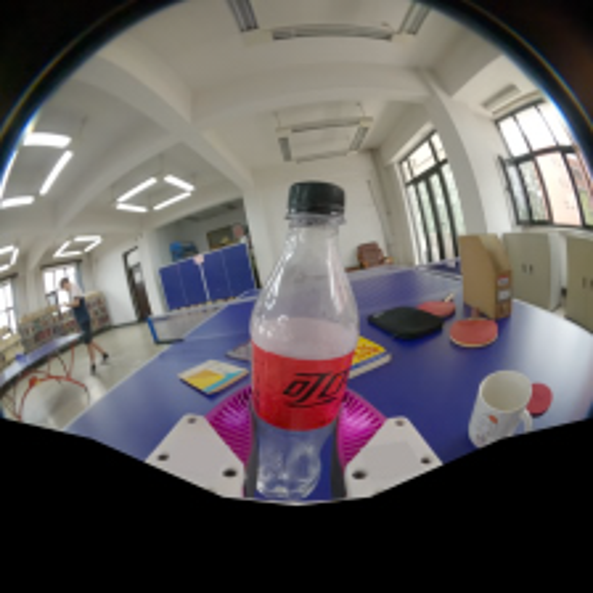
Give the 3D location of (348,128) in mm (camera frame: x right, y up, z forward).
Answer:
(1156, 3780, 4117)

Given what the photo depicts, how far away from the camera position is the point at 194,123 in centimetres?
212.3

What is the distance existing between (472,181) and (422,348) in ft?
9.624

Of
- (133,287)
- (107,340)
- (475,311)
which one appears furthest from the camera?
(133,287)

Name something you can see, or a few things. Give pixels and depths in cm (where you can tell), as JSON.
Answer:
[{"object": "blue worktop", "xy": [160, 398], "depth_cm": 52.3}, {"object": "red-labelled bottle", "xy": [305, 345]}, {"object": "white cup", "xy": [501, 406]}]

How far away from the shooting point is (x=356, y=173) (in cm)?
575.7

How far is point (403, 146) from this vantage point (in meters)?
3.918

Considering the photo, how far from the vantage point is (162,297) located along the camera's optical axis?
22.588 feet

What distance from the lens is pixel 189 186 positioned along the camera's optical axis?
14.963 feet

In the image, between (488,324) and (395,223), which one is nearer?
(488,324)

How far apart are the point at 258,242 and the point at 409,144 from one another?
4.520m

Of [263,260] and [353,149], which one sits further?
[263,260]

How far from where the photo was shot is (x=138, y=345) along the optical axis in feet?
14.545

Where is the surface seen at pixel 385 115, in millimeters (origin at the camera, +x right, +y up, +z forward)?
(1832, 3749, 3397)

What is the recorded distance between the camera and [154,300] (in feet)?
22.065

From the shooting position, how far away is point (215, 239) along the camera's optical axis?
844.0 centimetres

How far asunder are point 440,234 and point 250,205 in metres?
4.788

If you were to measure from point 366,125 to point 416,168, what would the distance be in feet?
6.428
